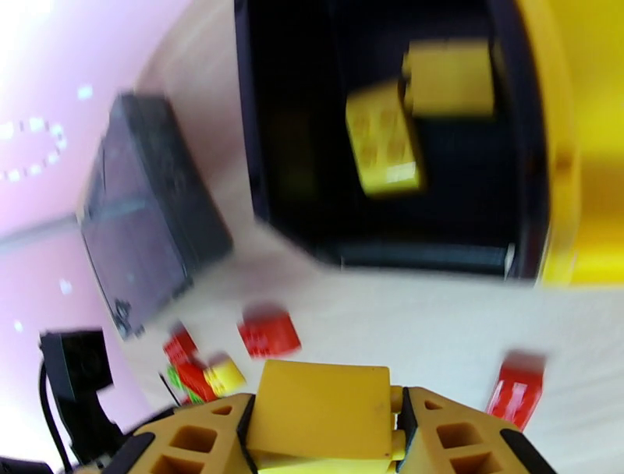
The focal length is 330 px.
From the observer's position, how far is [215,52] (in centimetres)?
23.8

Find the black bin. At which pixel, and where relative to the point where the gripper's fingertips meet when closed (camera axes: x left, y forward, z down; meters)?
(258, 117), offset (0.029, 0.042, -0.104)

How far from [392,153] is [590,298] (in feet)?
0.464

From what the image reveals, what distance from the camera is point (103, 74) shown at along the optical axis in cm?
28.1

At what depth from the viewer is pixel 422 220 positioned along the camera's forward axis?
0.181m

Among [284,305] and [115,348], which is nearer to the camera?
[284,305]

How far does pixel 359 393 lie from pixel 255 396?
0.030m

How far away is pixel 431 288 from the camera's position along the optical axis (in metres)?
0.191

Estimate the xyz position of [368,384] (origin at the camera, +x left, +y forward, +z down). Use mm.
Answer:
(-13, 84, 38)

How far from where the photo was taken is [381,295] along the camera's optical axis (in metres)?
0.213

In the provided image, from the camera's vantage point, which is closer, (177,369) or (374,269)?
(374,269)

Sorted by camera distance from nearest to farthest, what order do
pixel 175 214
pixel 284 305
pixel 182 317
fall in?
pixel 175 214 < pixel 284 305 < pixel 182 317

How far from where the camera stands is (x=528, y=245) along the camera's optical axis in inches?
3.88

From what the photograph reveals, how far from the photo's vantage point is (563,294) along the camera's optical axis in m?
0.143

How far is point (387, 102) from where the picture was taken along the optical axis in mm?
153

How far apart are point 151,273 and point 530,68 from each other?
1.013ft

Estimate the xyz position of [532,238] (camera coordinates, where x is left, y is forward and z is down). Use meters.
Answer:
(-0.071, 0.093, -0.002)

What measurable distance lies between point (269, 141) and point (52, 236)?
32.10 inches
